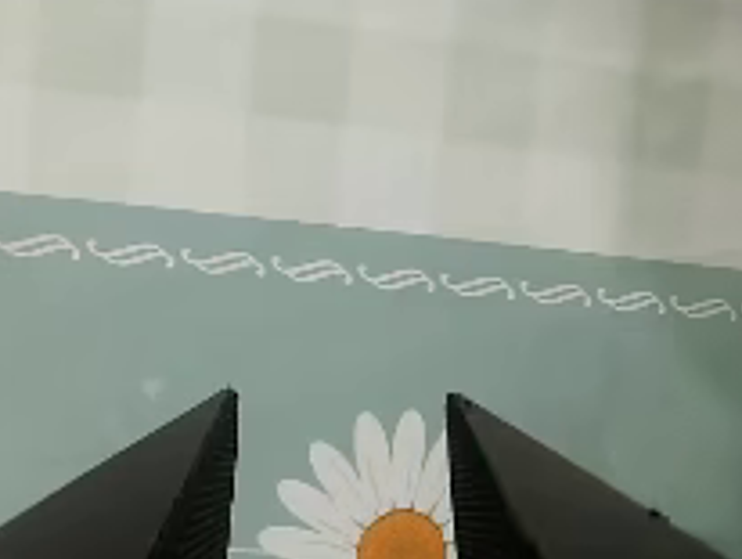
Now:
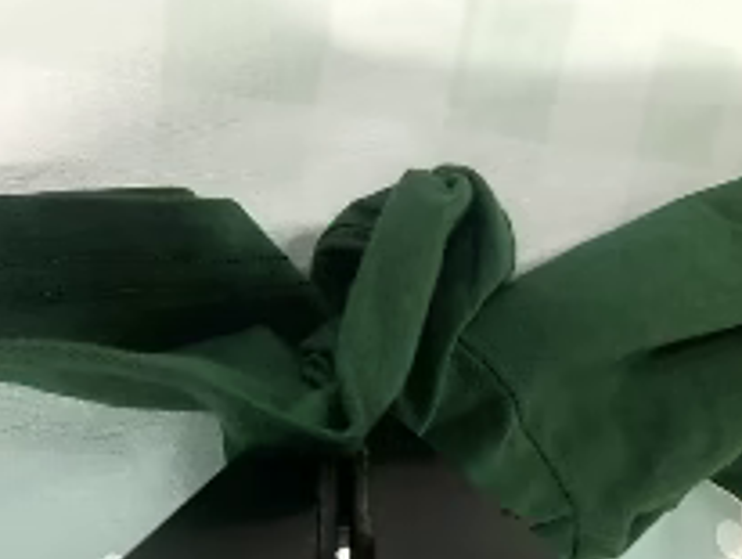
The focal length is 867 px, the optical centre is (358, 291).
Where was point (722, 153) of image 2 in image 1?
out of view
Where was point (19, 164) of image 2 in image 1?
[370, 181]
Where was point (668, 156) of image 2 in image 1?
out of view
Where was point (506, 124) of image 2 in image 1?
[666, 160]
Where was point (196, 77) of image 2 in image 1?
[460, 135]
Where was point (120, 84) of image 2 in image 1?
[420, 140]
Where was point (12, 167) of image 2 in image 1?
[366, 183]
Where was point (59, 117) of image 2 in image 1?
[389, 157]
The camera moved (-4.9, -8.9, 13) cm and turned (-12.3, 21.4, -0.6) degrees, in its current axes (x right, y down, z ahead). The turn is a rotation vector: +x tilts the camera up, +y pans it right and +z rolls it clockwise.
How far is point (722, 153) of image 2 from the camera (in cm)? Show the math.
In image 1: out of view, so can't triangulate
Estimated depth ≈ 29.5 cm
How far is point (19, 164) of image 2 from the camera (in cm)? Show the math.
In image 1: (370, 181)
Lens distortion: small
Corrected for the turn = (370, 181) rotated by (12.3, -21.4, 0.6) degrees = (24, -36)
Shift in y = -36 - 164 = -200 px
Pixels from centre = -36 - 291 = -327 px
Depth = (focal length × move down - pixels from centre × move ahead) / shift = (867 × (-8.9) - (-327) × 13) / (-200) = (-7716.3 - (-4251)) / (-200) = -3465.3 / (-200) = 17.3 cm
